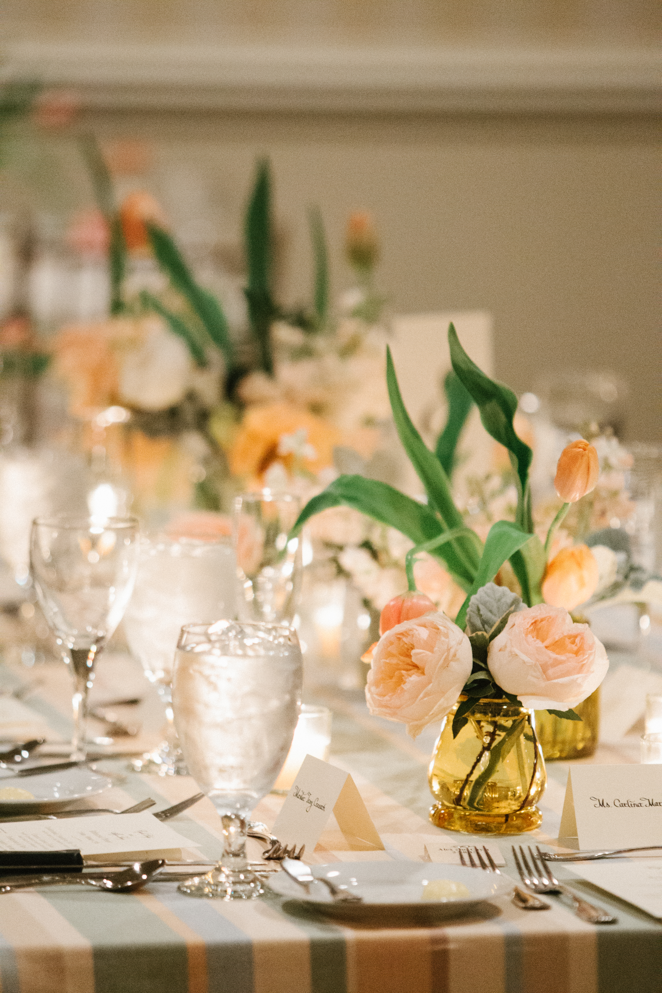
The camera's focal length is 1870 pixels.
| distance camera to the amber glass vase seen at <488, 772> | 1.216m |
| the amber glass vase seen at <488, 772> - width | 0.076m |
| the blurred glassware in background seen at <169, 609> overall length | 0.179m |
